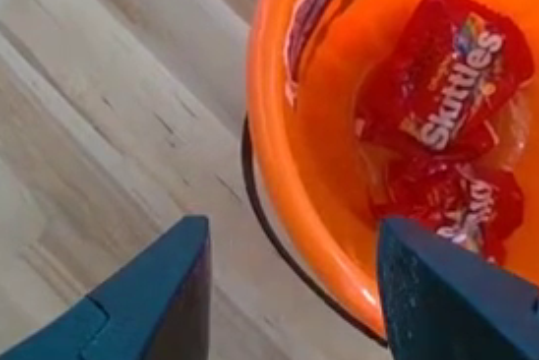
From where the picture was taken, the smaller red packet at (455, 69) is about 28.6 cm away.
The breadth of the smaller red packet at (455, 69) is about 5.4 cm.
